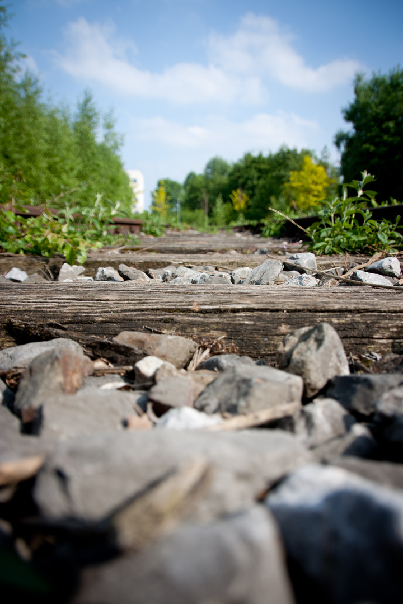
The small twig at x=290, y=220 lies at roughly 86 centimeters from the camera.
